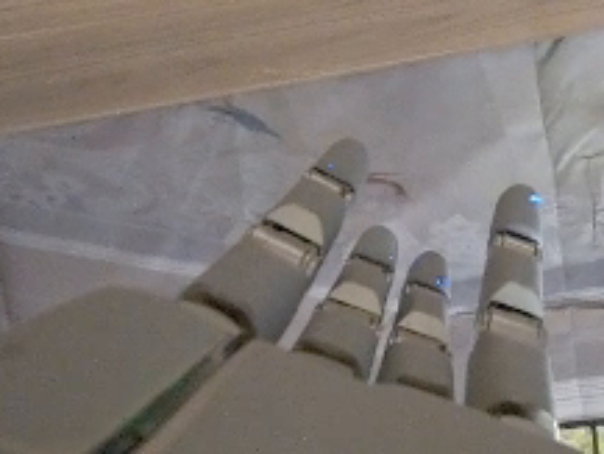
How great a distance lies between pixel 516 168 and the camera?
0.471m

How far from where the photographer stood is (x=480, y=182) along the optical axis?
18.79 inches

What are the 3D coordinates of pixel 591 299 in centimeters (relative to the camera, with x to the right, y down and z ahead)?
(22.7, 5.3, 44.7)

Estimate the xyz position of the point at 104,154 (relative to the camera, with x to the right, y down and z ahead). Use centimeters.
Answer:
(-15.0, -5.4, 56.6)

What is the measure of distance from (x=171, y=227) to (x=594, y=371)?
0.358 m

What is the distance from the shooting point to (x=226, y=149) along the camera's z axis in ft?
1.761

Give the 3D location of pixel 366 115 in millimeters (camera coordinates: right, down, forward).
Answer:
(55, -83, 506)

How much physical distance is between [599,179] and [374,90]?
0.194 m

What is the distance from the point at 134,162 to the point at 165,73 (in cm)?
10.6

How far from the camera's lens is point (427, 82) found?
0.494 meters

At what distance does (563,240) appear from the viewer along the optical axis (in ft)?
1.498

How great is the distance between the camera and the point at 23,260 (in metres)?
0.594

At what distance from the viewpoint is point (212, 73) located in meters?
0.483

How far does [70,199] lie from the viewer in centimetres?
57.5

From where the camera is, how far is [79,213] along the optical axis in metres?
0.573
